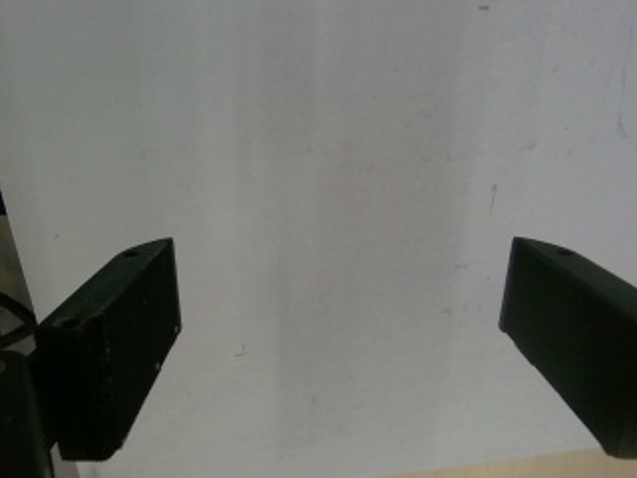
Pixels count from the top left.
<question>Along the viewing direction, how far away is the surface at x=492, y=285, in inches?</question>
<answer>9.5</answer>
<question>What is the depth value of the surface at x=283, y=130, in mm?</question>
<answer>199</answer>
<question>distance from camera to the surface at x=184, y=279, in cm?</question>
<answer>21.6</answer>
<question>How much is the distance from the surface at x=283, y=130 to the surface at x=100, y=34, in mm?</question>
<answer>86</answer>
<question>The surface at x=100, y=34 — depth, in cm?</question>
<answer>17.6</answer>
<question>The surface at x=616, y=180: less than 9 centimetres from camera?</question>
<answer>no</answer>
